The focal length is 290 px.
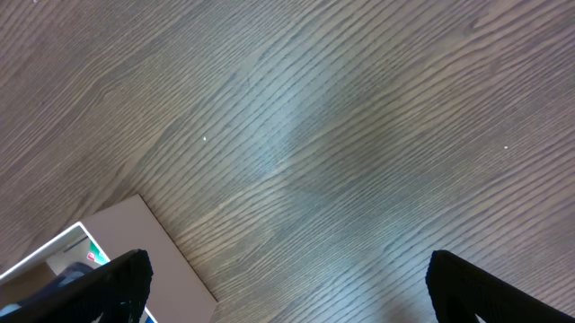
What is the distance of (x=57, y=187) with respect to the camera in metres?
0.400

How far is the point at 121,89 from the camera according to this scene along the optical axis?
0.369m

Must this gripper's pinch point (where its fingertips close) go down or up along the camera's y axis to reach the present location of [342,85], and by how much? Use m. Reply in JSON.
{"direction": "up", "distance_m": 0.122}

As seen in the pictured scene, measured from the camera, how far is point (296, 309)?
394mm

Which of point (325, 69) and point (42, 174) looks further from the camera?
point (42, 174)

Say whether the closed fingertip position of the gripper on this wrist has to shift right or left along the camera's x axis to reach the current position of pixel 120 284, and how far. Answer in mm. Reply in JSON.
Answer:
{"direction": "left", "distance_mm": 45}

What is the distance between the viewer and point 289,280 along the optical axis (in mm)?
388

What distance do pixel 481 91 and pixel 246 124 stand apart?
27.4 cm

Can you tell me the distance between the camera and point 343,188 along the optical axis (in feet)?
1.186

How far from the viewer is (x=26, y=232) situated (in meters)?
0.417

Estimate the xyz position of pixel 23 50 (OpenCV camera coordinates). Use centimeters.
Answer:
(-33.8, -14.2, 37.4)

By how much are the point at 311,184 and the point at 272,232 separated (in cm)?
8.2

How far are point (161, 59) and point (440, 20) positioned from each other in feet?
1.078

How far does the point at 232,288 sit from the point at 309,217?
149mm

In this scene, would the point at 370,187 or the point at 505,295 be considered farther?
the point at 370,187

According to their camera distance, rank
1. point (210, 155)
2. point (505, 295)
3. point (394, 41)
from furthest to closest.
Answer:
point (210, 155) → point (394, 41) → point (505, 295)

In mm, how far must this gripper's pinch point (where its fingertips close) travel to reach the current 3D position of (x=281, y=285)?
325

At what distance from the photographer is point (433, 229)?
358 millimetres

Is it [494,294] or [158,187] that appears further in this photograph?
[158,187]

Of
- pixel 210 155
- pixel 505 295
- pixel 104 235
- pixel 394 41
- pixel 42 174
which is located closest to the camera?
pixel 505 295

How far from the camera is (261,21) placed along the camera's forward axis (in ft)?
1.111

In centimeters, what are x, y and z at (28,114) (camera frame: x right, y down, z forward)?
(-34.4, -6.2, 38.7)

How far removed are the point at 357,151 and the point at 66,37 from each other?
39.1cm

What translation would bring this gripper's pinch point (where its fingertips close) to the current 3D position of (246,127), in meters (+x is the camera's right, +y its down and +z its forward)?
(-0.047, -0.075, 0.266)

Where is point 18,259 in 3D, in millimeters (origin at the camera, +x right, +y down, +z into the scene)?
(-393, 147, 426)

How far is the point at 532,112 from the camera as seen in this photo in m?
0.326

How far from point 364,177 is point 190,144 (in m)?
0.222
